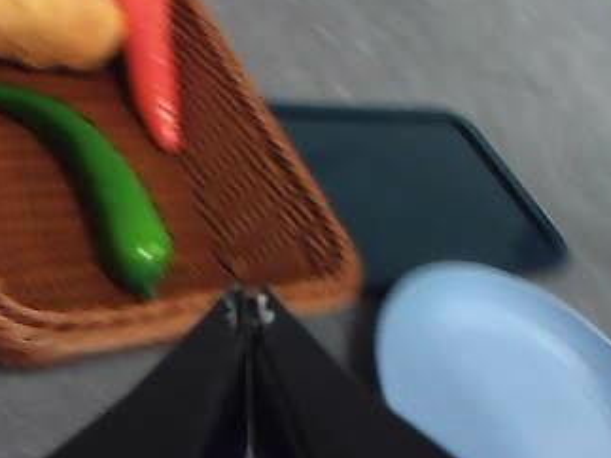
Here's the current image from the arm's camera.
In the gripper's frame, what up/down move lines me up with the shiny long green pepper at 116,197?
Down by 96 mm

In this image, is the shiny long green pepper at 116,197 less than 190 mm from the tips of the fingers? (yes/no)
No

